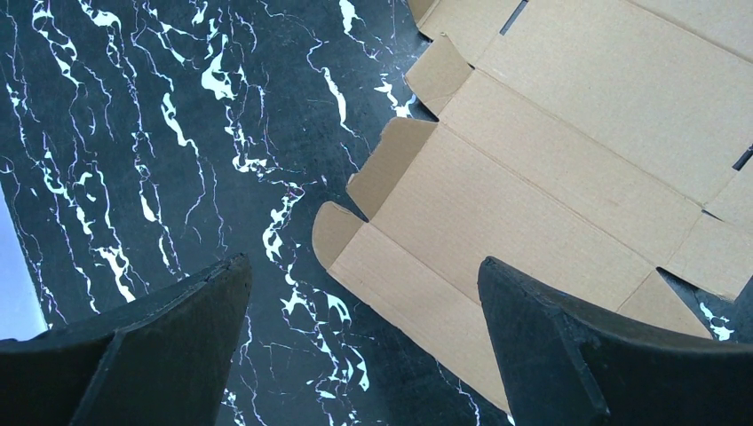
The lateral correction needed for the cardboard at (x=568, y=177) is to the right.
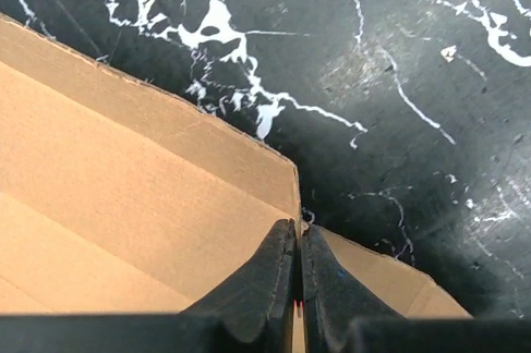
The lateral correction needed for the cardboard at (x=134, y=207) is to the left.
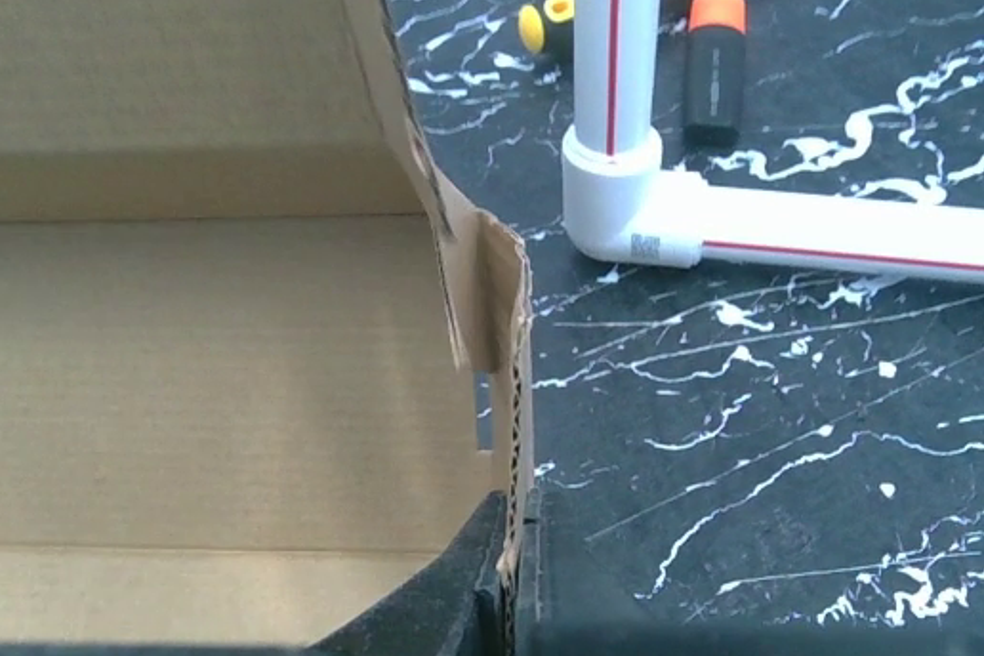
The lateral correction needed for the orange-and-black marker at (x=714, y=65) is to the right.
